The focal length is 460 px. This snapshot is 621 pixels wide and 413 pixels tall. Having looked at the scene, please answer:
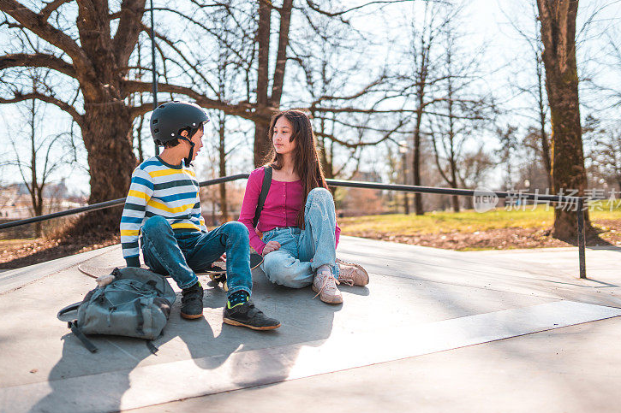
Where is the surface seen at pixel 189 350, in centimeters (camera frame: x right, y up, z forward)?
(-61, -72, 234)

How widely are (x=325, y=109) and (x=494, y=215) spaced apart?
29.3 feet

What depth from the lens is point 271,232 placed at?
3397 mm

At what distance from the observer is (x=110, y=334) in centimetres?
236

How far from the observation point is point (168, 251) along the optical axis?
8.76ft

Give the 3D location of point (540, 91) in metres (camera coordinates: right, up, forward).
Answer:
(9.50, 4.79, 18.78)

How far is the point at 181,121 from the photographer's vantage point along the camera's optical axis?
2.99 metres

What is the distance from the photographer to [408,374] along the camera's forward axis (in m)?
2.08

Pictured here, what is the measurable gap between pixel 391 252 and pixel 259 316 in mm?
2947

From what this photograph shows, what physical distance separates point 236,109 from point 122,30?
2.89 m

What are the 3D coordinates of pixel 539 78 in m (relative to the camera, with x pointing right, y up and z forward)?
(8.97, 5.04, 17.78)

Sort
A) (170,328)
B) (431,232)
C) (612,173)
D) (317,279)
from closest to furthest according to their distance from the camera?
(170,328) < (317,279) < (431,232) < (612,173)

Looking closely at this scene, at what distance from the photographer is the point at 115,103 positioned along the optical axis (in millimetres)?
8198

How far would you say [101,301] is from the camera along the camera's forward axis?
2.38 meters

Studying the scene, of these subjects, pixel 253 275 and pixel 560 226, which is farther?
pixel 560 226

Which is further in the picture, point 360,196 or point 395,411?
point 360,196

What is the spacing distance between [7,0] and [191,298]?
6830 mm

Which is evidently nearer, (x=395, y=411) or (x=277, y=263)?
(x=395, y=411)

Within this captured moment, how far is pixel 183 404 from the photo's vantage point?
6.08 feet

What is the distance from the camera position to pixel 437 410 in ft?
5.65

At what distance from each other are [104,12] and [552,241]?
935 centimetres

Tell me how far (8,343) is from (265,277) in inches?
66.4

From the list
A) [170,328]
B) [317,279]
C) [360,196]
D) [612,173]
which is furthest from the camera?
[360,196]
